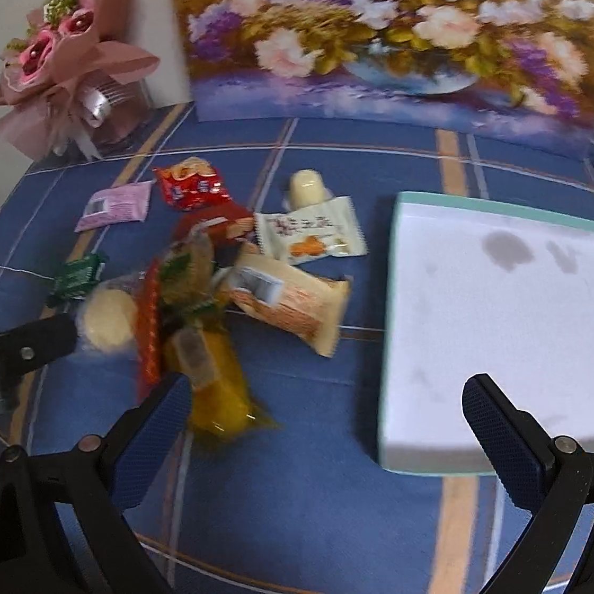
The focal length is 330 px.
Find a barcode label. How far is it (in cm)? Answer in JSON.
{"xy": [264, 286], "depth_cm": 22.6}
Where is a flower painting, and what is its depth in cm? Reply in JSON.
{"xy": [467, 18], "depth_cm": 26.0}
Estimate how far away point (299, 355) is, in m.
0.236
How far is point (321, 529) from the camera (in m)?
0.167
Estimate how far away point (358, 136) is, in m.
0.375
